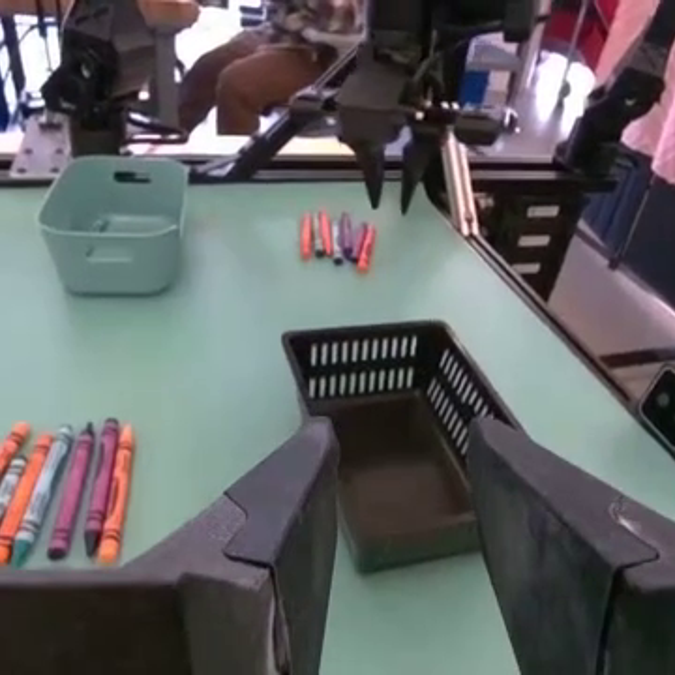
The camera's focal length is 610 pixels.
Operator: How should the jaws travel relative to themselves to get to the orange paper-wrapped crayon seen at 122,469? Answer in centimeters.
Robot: left 13.2 centimetres, down 12.1 centimetres, forward 18.9 centimetres
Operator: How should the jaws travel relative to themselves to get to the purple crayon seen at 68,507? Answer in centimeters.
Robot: left 15.1 centimetres, down 12.6 centimetres, forward 16.1 centimetres
